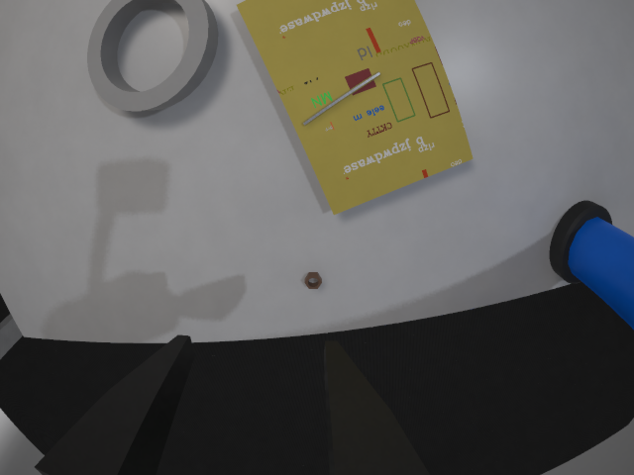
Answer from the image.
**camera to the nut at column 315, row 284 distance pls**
267 millimetres or so.

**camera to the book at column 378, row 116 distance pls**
204 millimetres or so.

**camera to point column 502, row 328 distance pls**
1488 millimetres or so.

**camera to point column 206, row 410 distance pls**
1710 millimetres or so.

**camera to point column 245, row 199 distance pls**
240 millimetres or so.

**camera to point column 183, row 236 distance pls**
251 millimetres or so.

